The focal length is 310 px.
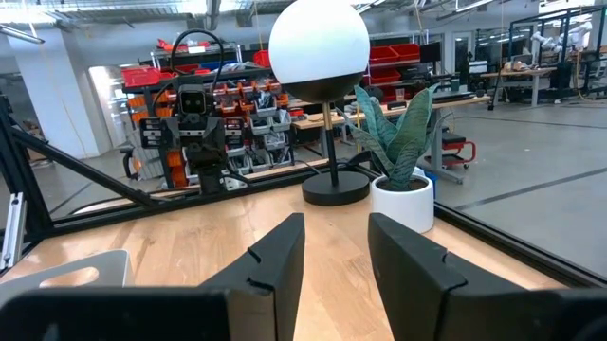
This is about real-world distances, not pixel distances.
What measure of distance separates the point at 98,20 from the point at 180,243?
17.708 feet

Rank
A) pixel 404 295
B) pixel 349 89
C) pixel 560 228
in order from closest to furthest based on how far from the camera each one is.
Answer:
1. pixel 404 295
2. pixel 349 89
3. pixel 560 228

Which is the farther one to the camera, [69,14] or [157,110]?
[69,14]

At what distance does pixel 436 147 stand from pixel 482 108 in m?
3.76

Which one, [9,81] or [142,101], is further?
[9,81]

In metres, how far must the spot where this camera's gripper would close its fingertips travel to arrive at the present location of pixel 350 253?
0.36

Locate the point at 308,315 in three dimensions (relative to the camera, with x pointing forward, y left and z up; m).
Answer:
(0.343, -0.004, -0.161)

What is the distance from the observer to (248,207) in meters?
0.67

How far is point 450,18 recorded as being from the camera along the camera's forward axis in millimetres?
5131

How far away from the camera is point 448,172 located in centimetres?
296.0

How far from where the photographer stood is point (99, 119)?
4821 millimetres

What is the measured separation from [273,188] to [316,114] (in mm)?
2198

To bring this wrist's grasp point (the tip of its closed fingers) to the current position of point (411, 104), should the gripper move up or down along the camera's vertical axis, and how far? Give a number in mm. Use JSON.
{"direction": "up", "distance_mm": 106}

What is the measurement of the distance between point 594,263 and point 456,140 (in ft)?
5.74

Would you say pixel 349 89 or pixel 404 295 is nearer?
pixel 404 295

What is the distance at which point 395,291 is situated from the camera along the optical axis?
0.267 feet

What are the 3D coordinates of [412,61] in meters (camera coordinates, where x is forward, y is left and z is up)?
(4.576, -1.604, 1.672)

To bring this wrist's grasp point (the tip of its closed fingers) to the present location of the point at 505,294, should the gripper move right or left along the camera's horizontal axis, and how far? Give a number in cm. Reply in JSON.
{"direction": "right", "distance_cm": 1.8}

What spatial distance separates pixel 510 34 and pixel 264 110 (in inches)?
197.56

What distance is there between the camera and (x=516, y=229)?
1975 mm

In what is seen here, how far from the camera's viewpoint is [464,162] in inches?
124.65

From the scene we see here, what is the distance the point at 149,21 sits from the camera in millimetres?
4693

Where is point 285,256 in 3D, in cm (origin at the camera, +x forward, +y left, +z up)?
(7.2, 0.4, -2.0)

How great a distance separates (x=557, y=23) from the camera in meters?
4.91

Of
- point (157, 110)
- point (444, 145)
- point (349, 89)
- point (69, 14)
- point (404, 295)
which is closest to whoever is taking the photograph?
point (404, 295)

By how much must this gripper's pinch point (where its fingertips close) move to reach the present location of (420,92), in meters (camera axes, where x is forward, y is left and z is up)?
(0.274, -0.134, 0.119)

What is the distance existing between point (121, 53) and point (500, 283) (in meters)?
5.78
